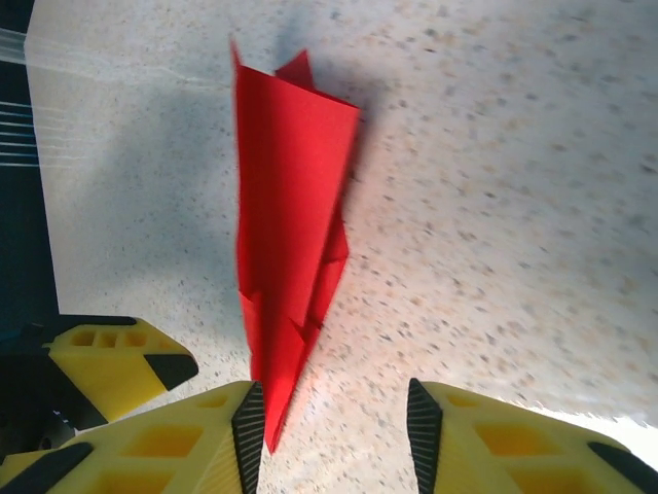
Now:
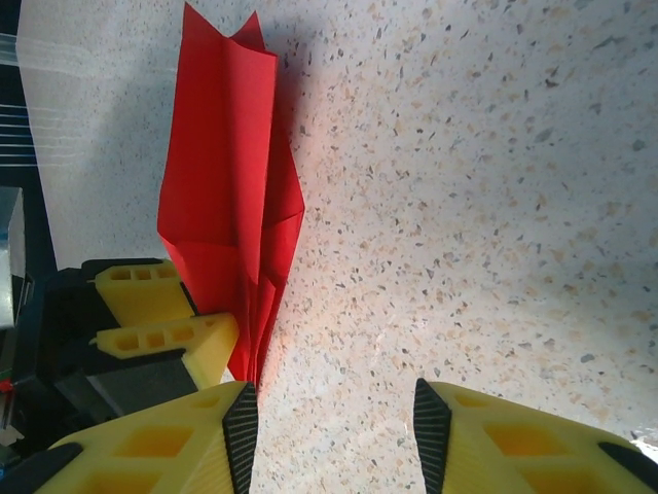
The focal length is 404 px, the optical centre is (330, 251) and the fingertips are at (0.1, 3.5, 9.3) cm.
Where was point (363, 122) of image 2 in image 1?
[424, 178]
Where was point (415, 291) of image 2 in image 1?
[473, 356]
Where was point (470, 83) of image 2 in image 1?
[553, 156]
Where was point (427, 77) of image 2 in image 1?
[503, 143]
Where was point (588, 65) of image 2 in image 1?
out of view
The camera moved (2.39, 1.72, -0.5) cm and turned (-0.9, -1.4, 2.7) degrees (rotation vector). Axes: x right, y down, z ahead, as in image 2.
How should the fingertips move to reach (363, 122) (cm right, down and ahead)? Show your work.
Match in image 1: (424, 178)
Lens distortion: small
Without the rotation = (424, 178) rotated by (0.9, 1.4, -2.7) degrees = (431, 166)
Shift in x = 431 - 363 = 68 px
Pixels from centre = 431 - 330 = 101 px
Depth = (focal length * move right - pixels from centre * move ahead) / shift = (404 * 2.39 - 101 * (-0.5)) / 68 = (965.56 - (-50.5)) / 68 = 1016.06 / 68 = 14.9 cm
Right of the camera = (x - centre x) * depth / focal length = (363 - 330) * 14.9 / 404 = 1.2 cm
Down from the camera = (y - centre y) * depth / focal length = (122 - 251) * 14.9 / 404 = -4.8 cm
Offset = (right, down, depth) - fingertips = (1.2, -4.8, 14.9) - (0.1, 3.5, 9.3) = (1.1, -8.3, 5.6) cm
Between the fingers? no
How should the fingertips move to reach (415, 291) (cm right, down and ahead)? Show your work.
Match in image 1: (473, 356)
Lens distortion: small
Without the rotation = (473, 356) rotated by (0.9, 1.4, -2.7) degrees = (488, 343)
Shift in x = 488 - 415 = 73 px
Pixels from centre = 488 - 330 = 158 px
Depth = (focal length * move right - pixels from centre * move ahead) / shift = (404 * 2.39 - 158 * (-0.5)) / 73 = (965.56 - (-79)) / 73 = 1044.56 / 73 = 14.3 cm
Right of the camera = (x - centre x) * depth / focal length = (415 - 330) * 14.3 / 404 = 3.0 cm
Down from the camera = (y - centre y) * depth / focal length = (291 - 251) * 14.3 / 404 = 1.4 cm
Offset = (right, down, depth) - fingertips = (3.0, 1.4, 14.3) - (0.1, 3.5, 9.3) = (2.9, -2.1, 5.0) cm
Between the fingers? no
